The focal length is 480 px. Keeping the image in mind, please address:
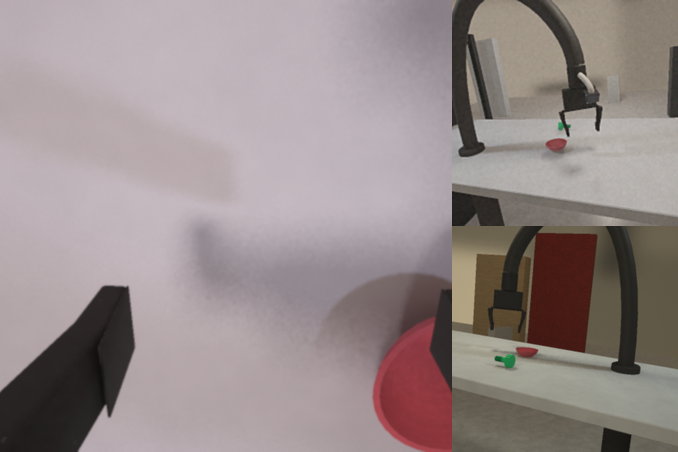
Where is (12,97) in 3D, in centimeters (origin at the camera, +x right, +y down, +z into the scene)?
(-8.0, -4.8, 18.4)

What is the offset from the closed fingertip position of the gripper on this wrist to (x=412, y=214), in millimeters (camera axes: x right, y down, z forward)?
(60, -31, 57)

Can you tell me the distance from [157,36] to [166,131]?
0.112 feet

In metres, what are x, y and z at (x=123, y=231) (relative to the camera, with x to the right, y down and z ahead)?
(-0.043, 0.003, 0.204)

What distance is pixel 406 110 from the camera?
176 millimetres

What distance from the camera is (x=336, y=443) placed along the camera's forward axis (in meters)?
0.245

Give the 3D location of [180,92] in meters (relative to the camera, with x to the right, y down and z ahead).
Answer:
(-0.017, -0.050, 0.179)

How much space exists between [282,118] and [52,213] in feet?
0.335

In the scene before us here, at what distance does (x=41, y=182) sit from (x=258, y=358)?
12.4 cm

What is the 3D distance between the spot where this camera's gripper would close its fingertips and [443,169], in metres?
0.098

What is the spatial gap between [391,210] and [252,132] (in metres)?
0.065

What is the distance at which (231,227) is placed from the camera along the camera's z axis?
0.200 metres

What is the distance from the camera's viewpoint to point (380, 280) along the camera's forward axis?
20.5 centimetres

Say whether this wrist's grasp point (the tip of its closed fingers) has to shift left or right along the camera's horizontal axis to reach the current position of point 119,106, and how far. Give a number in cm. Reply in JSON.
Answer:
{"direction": "left", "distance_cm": 5.6}

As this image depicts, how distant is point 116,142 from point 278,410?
0.151m

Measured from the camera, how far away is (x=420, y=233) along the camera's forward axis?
7.70 inches

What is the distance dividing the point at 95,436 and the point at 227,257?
12.6cm

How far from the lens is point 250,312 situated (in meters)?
0.216

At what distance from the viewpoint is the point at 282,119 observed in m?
0.181

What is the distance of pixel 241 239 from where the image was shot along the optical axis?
20.2 centimetres

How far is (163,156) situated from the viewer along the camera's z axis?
7.46 inches
